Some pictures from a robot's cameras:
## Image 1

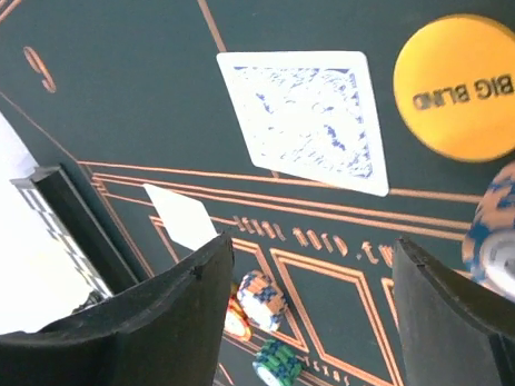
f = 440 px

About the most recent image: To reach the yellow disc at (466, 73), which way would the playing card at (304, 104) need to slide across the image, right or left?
right
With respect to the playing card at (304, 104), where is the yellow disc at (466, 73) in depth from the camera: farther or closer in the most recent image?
closer
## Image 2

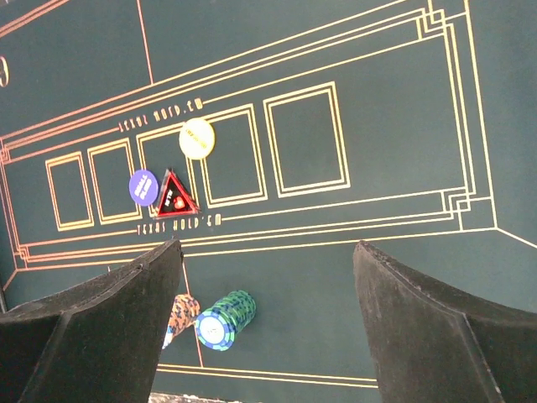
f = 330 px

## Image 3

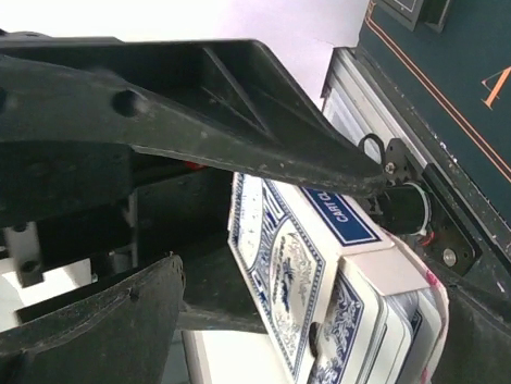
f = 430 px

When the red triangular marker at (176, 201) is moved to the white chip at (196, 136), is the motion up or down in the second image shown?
up
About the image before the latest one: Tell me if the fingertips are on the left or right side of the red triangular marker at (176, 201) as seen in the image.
right
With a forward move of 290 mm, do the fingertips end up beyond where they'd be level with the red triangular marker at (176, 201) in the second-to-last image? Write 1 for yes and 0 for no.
1
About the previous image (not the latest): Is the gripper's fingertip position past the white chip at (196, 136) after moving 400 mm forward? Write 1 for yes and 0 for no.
1
